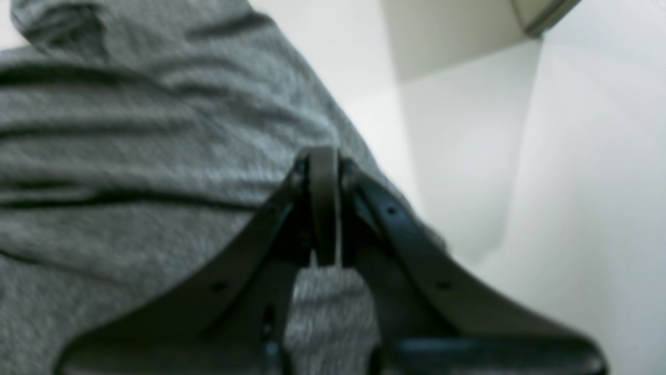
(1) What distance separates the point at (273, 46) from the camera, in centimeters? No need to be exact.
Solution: That's 23cm.
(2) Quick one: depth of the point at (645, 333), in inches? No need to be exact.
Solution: The camera is 8in from the point at (645, 333).
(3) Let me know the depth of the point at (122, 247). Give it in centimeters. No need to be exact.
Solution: About 16cm.
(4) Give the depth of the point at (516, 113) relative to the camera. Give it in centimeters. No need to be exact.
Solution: 27cm.
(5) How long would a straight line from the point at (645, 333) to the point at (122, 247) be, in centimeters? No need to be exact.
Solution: They're about 37cm apart.
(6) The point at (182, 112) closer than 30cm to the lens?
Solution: Yes.
